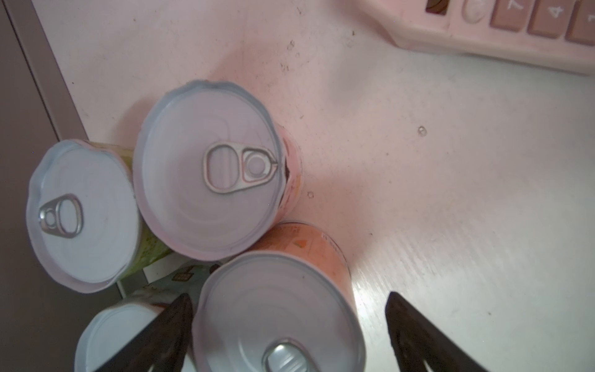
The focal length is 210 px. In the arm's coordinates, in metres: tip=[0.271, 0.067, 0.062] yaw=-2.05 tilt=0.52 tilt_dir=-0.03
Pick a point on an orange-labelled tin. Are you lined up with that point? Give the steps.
Orange-labelled tin: pixel (276, 315)
Where the gripper would land: (283, 304)
Gap right in the picture ≈ -0.001 m
Gap up in the picture ≈ 0.000 m
Picture right, in the arm's axes = (cos(yaw), sin(yaw)) = (cos(-2.05), sin(-2.05)) = (-0.461, -0.887)
Picture up, in the arm's axes = (-sin(yaw), cos(yaw)) = (0.887, -0.461)
Move = gap right * picture right + gap up * picture up = -0.001 * (-0.461, -0.887) + 0.000 * (0.887, -0.461) = (0.000, 0.001) m
Target = tip + move = (0.271, 0.067) + (0.000, 0.001) = (0.271, 0.068) m
Length of the move = sqrt(0.000^2 + 0.001^2) = 0.001 m
Lined up (within 0.02 m)? 0.001 < 0.02, so yes
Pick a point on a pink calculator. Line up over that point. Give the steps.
Pink calculator: pixel (499, 25)
Where the gripper would land: (283, 304)
Gap right in the picture ≈ 0.101 m
Gap up in the picture ≈ 0.121 m
Picture right, in the arm's axes = (cos(yaw), sin(yaw)) = (cos(-2.05), sin(-2.05)) = (-0.461, -0.887)
Picture up, in the arm's axes = (-sin(yaw), cos(yaw)) = (0.887, -0.461)
Move = gap right * picture right + gap up * picture up = 0.101 * (-0.461, -0.887) + 0.121 * (0.887, -0.461) = (0.061, -0.145) m
Target = tip + move = (0.271, 0.067) + (0.061, -0.145) = (0.332, -0.078) m
Length of the move = sqrt(0.061^2 + (-0.145)^2) = 0.157 m
Lined up to begin with (within 0.02 m)? 0.157 >= 0.02, so no
